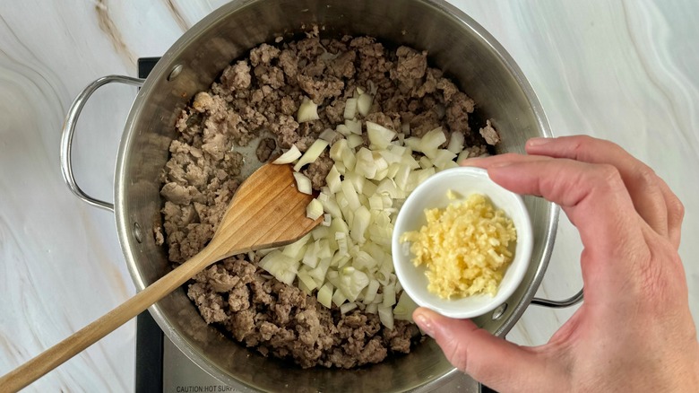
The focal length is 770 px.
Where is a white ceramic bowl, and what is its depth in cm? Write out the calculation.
Position in the image: (440, 199)
Edge pixels: (451, 316), (467, 167)
Size in pixels = sqrt((467 - 451)**2 + (316 - 167)**2) = 150 px
Real size ~ 8.3 cm
Depth = focal length * real size / size in pixels = 770 * 8.3 / 150 = 42.6 cm
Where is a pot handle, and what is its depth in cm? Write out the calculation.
Position in the image: (71, 133)
Edge pixels: (73, 192), (101, 77)
Size in pixels = sqrt((101 - 73)**2 + (192 - 77)**2) = 118 px
Real size ~ 7.0 cm
Depth = focal length * real size / size in pixels = 770 * 7.0 / 118 = 45.7 cm
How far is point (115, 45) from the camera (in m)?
0.56
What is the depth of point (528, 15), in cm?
56.6
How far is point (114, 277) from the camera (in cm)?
55.8
